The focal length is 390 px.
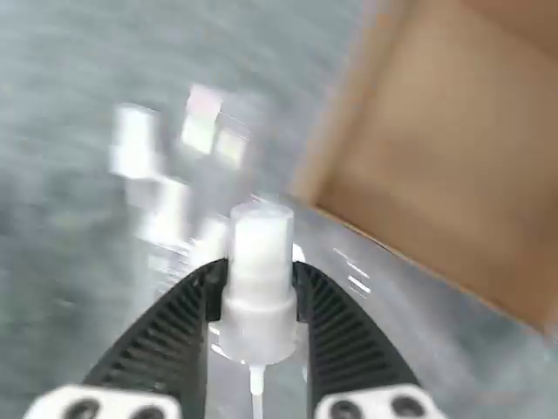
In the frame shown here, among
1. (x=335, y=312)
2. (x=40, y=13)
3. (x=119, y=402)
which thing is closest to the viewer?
(x=119, y=402)

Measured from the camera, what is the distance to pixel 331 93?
0.247m

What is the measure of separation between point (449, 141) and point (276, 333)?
0.619 feet

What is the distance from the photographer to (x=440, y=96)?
253 mm

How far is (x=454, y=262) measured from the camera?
0.843ft

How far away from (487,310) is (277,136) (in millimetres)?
177

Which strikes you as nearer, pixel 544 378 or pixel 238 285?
pixel 238 285

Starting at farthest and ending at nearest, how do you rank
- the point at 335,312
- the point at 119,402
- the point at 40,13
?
the point at 40,13
the point at 335,312
the point at 119,402

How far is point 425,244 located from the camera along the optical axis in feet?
0.845

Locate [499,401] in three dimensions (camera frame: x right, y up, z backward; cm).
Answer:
(14.1, -12.6, -26.0)

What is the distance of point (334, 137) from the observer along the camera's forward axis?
0.824 feet

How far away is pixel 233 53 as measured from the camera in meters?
0.246

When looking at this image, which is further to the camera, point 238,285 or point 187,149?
point 187,149

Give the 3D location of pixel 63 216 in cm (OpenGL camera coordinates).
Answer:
(-14.3, -0.4, -25.2)

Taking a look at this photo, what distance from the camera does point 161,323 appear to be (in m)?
0.099

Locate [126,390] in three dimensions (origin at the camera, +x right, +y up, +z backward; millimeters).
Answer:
(-32, -36, -79)

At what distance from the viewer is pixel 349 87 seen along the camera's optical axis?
0.814 feet

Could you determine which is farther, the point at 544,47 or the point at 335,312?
the point at 544,47

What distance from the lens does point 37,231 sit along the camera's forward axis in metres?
0.253

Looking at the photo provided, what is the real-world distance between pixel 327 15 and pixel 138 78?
0.124 meters

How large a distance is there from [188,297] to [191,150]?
0.508 feet

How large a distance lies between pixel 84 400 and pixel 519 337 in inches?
10.59

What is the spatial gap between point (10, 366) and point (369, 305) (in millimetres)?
241
